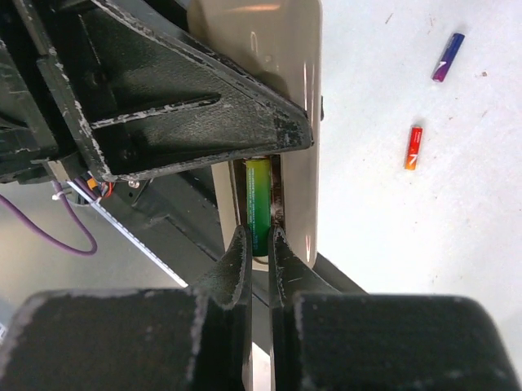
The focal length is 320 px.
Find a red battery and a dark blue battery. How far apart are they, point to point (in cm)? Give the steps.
Red battery: pixel (414, 147), depth ≈ 32.3 cm
Dark blue battery: pixel (448, 57), depth ≈ 29.8 cm
Offset across the image ≈ 8.5 cm
Depth offset = 32.3 - 29.8 = 2.5 cm
Distance = sqrt(offset across the image^2 + depth offset^2) = sqrt(8.5^2 + 2.5^2) = 8.9 cm
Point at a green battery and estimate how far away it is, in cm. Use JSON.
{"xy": [258, 204], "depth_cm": 13.8}
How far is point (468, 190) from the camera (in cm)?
32.7
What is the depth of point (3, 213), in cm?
50.9
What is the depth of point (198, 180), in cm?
41.4
